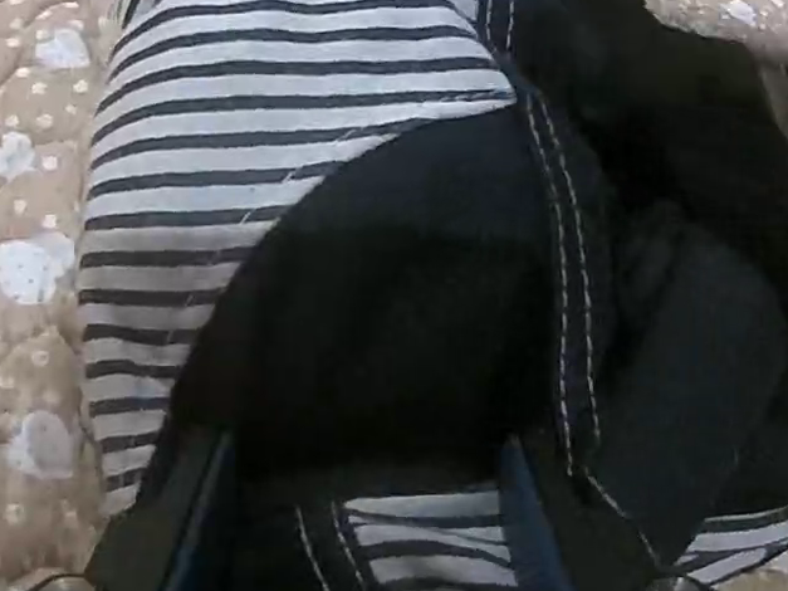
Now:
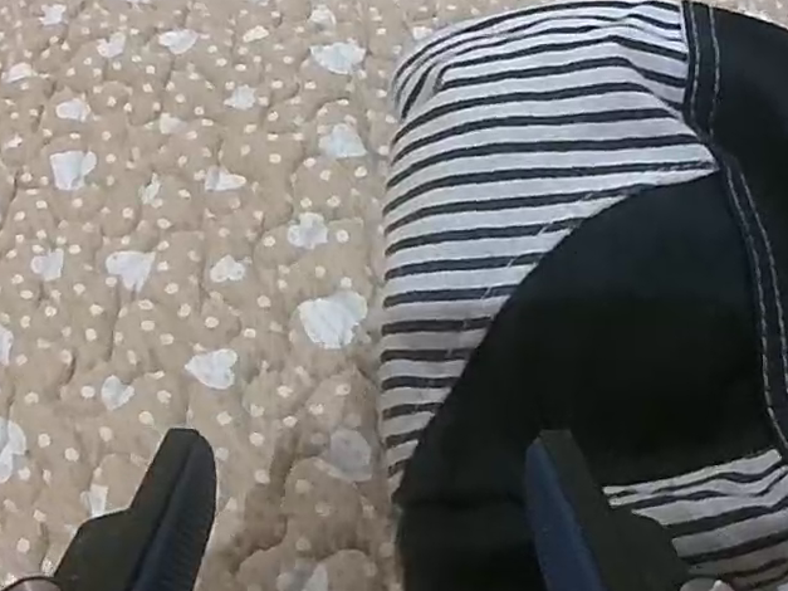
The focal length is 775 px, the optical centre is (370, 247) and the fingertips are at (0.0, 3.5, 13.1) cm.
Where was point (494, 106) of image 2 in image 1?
[236, 15]
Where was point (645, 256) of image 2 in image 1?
[422, 205]
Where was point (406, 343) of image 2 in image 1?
[114, 318]
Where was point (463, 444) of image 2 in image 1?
[182, 435]
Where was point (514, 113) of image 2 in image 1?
[261, 25]
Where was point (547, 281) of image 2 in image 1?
[294, 240]
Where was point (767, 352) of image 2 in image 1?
[566, 332]
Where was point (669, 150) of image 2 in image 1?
[455, 76]
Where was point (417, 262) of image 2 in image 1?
[124, 211]
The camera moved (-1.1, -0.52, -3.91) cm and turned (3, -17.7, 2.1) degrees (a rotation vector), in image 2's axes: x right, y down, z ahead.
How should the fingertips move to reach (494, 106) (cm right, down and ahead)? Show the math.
Match in image 1: (236, 15)
Lens distortion: too large to triangulate
Depth by eye: about 17.9 cm
Right of the camera = (x - centre x) * depth / focal length = (494 - 370) * 17.9 / 775 = 2.9 cm
Down from the camera = (y - centre y) * depth / focal length = (106 - 247) * 17.9 / 775 = -3.3 cm
Offset = (right, down, depth) - fingertips = (2.9, -3.3, 17.9) - (0.0, 3.5, 13.1) = (2.9, -6.8, 4.8) cm
Between the fingers? no
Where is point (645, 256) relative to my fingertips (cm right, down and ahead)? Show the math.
Match in image 1: (422, 205)
Lens distortion: too large to triangulate
Depth by eye: about 15.4 cm
Right of the camera: about 5.7 cm
Down from the camera: about 0.2 cm
Offset = (right, down, depth) - fingertips = (5.7, 0.2, 15.4) - (0.0, 3.5, 13.1) = (5.7, -3.3, 2.3) cm
Between the fingers? no
